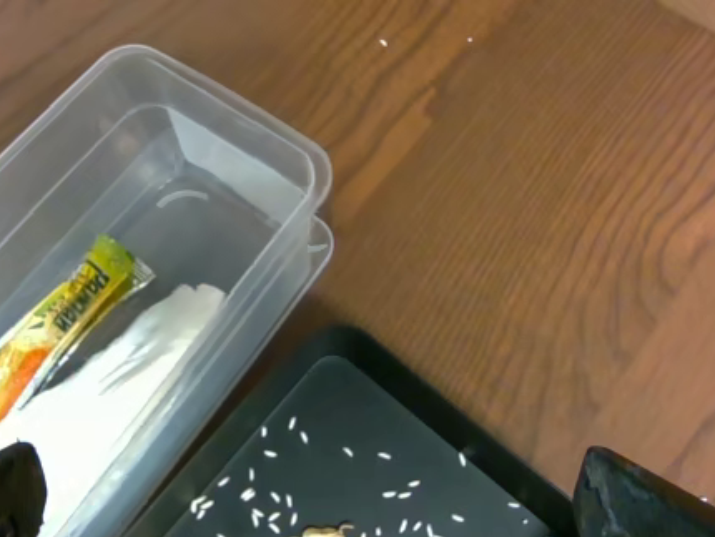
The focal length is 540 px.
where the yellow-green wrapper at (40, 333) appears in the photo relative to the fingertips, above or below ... Above.
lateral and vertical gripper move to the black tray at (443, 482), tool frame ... 3 inches to the right, 5 inches down.
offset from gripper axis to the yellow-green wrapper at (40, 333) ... 6 inches to the left, 3 inches down.
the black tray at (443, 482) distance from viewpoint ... 11 inches.
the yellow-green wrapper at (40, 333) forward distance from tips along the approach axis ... 7 inches.
